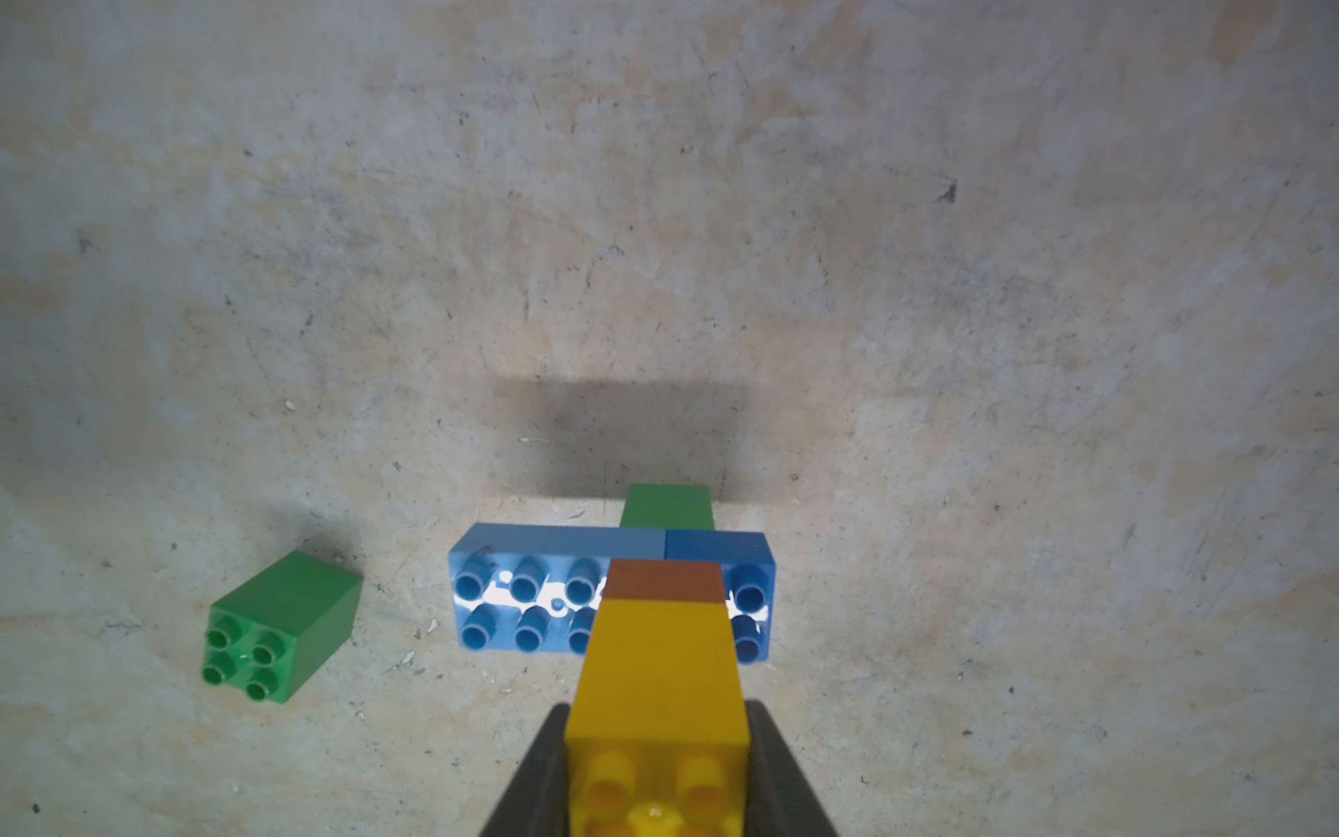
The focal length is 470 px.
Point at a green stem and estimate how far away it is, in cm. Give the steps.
Location: (665, 504)
Endpoints: (624, 506), (712, 508)
Size in the image = √((712 - 624)² + (508 - 506)²) = 88 px
Physical size ≈ 3.1 cm
Depth = focal length · physical size / size in the image = 470 · 3.1 / 88 = 16.6 cm
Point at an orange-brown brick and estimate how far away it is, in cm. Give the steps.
Location: (665, 582)
Endpoints: (606, 581), (723, 582)
Size in the image = √((723 - 606)² + (582 - 581)²) = 117 px
Physical size ≈ 2.9 cm
Depth = focal length · physical size / size in the image = 470 · 2.9 / 117 = 11.6 cm
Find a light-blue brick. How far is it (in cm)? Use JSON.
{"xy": [536, 579], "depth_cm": 13.1}
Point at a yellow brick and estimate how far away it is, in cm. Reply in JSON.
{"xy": [658, 666], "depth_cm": 9.1}
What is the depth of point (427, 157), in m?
0.162
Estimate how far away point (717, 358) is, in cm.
17.6
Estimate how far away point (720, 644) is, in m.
0.096
